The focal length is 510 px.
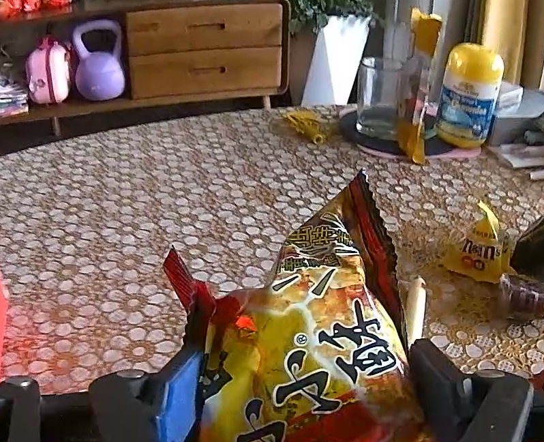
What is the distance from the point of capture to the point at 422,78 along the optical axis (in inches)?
18.37

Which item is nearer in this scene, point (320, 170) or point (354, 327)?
point (354, 327)

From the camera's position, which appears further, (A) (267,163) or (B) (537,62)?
(B) (537,62)

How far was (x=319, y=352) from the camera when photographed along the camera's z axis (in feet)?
0.39

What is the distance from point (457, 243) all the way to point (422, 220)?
3.9cm

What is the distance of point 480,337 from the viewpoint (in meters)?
0.29

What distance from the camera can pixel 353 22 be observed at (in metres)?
1.58

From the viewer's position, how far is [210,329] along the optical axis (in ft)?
0.44

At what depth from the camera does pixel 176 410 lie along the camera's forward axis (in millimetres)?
102

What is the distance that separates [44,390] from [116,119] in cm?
155.8

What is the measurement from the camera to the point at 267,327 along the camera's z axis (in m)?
0.13

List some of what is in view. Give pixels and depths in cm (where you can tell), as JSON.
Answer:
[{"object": "empty clear glass", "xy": [378, 97]}, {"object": "yellow-capped bottle", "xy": [470, 97], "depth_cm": 48.9}, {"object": "round bench", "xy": [97, 215], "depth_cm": 41.6}, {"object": "small brown wrapped sweet", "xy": [520, 297], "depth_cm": 29.1}, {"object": "yellow candy pouch", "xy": [480, 245], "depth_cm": 33.5}]

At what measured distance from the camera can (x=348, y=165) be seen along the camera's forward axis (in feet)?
1.62

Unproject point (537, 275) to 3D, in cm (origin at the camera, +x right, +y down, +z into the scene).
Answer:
(18.8, 3.9, 32.8)

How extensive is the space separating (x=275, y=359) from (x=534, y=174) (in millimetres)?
446

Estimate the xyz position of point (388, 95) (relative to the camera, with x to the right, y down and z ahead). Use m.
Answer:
(0.123, -0.134, 0.525)

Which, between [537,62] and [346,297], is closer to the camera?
[346,297]

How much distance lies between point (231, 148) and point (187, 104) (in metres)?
1.24
